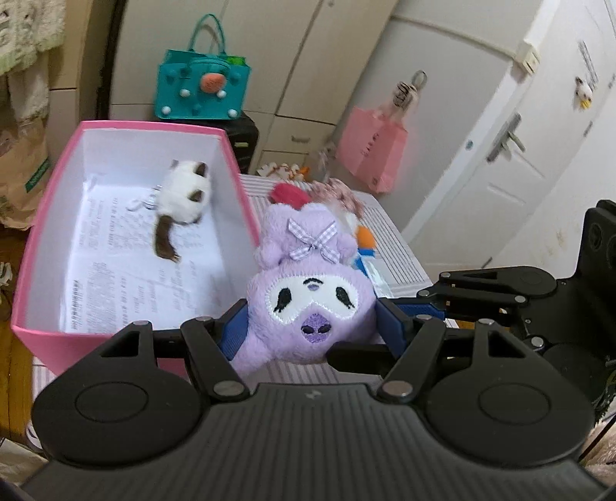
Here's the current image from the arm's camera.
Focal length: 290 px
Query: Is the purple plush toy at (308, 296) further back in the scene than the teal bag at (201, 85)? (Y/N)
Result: N
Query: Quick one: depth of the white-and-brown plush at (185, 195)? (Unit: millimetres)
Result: It's 326 mm away.
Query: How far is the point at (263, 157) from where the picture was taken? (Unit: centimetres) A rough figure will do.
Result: The point at (263, 157) sits about 133 cm away.
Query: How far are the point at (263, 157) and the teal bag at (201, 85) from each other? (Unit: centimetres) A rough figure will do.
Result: ~60 cm
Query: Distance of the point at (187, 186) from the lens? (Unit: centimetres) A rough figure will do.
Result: About 33 cm from the camera.
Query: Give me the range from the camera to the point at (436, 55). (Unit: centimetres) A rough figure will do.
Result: Estimated at 86 cm.
